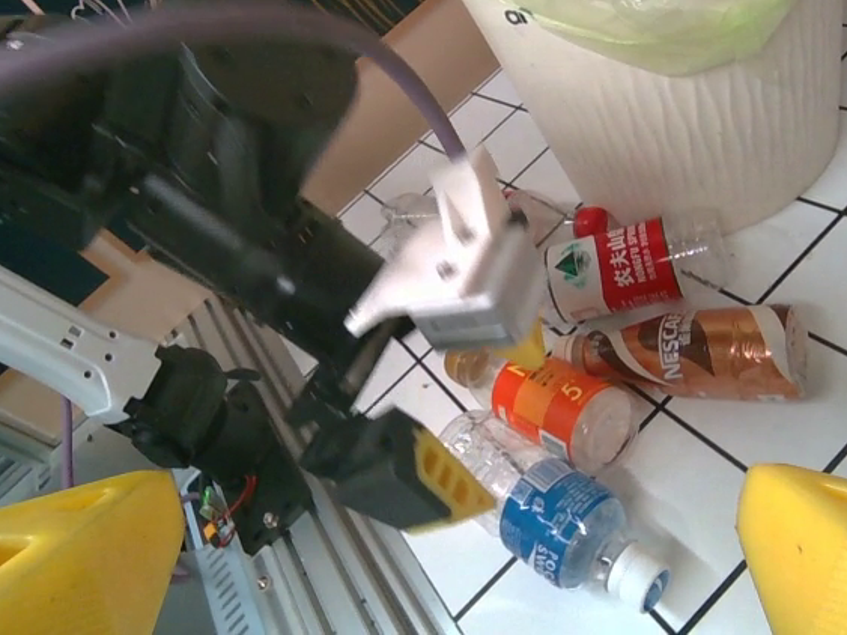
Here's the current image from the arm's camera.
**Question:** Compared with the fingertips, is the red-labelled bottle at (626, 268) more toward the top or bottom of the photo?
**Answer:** top

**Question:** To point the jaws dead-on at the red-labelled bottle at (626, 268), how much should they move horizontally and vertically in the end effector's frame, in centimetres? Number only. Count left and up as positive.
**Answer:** [-12.7, -11.1]

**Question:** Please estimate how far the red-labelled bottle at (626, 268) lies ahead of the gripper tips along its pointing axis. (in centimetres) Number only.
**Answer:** 31.9

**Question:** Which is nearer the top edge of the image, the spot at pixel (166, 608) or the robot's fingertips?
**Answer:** the robot's fingertips

